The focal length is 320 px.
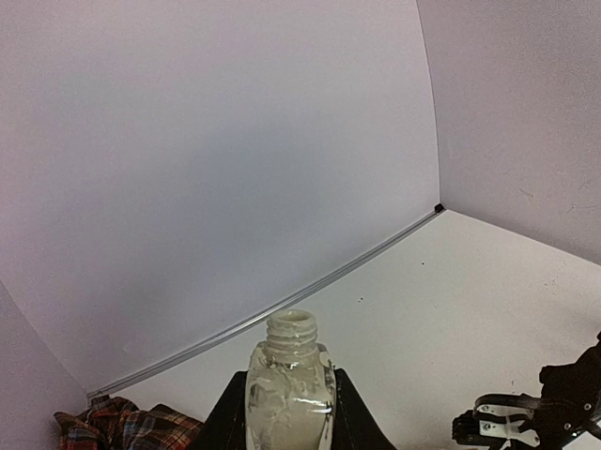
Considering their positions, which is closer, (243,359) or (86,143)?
(86,143)

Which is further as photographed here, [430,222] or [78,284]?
[430,222]

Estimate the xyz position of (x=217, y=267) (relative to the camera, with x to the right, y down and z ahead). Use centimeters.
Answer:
(-15.7, 10.1, 65.1)

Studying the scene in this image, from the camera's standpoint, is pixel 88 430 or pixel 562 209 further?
pixel 562 209

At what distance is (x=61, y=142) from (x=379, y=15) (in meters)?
0.756

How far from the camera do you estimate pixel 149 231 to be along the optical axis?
1.839 feet

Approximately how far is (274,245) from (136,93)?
0.424m

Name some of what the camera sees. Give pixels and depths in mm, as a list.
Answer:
- uncapped bottle (289, 370): 77 mm

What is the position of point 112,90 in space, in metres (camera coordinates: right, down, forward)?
(-0.308, -0.220, 0.457)

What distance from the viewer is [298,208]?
710 millimetres

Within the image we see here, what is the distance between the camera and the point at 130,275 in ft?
1.844

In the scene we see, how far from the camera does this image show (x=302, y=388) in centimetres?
7.3

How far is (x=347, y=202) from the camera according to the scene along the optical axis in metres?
0.777

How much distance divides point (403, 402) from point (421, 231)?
53.9 centimetres

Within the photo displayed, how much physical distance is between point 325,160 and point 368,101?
0.617 feet

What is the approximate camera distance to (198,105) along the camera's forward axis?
54.1 centimetres

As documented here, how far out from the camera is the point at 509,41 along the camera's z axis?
0.558 m

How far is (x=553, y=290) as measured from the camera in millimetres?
516
